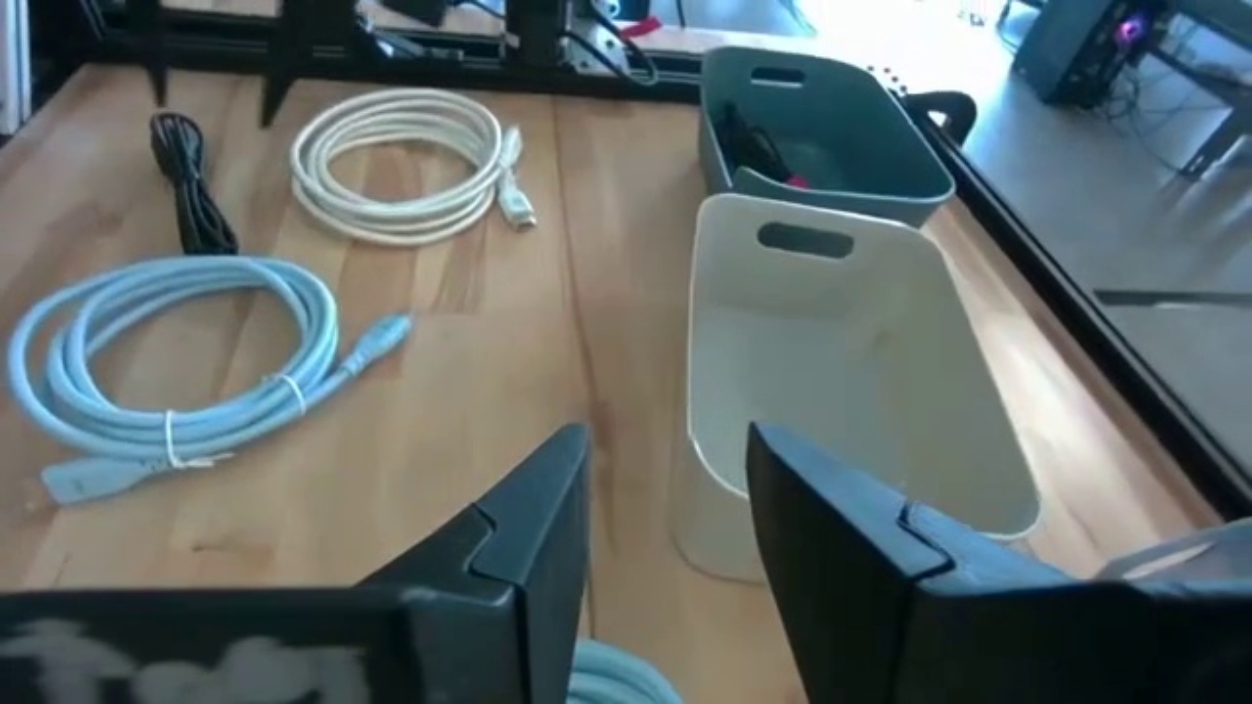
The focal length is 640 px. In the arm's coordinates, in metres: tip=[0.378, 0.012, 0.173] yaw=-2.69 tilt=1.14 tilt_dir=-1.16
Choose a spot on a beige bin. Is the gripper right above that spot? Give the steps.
Beige bin: at (859, 372)
Where the gripper would land: below the image
Error right in the image ≈ 0.153 m
Error up in the image ≈ 0.201 m
Image right, in the arm's axes = (cos(yaw), sin(yaw)) = (cos(-2.69), sin(-2.69)) = (-0.900, -0.436)
Image up, in the arm's axes = (-sin(yaw), cos(yaw)) = (0.436, -0.900)
Move = error right × image right + error up × image up = 0.153 × (-0.900, -0.436) + 0.201 × (0.436, -0.900) = (-0.050, -0.248) m
Goal = tip + move = (0.378, 0.012) + (-0.050, -0.248) = (0.328, -0.236) m
Length of the move = √((-0.050)² + (-0.248)²) = 0.253 m
Lined up (within 0.02 m)? 0.253 ≥ 0.02, so no
